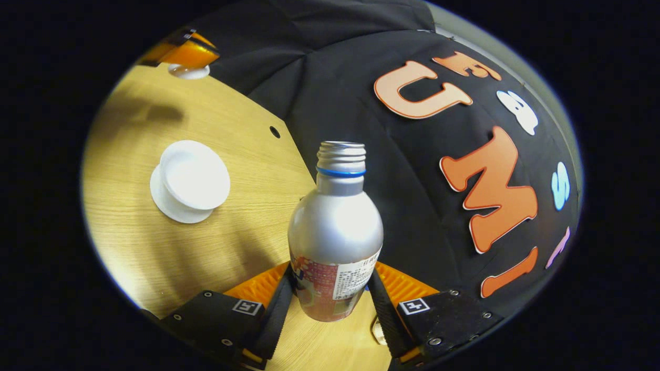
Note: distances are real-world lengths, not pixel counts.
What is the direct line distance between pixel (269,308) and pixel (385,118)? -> 51.6 cm
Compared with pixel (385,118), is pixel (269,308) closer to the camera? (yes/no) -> Yes
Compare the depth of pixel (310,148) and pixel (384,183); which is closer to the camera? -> Pixel (384,183)
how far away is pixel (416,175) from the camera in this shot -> 40.3 cm
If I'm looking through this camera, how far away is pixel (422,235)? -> 38.7 cm
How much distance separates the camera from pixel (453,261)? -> 32.9 cm
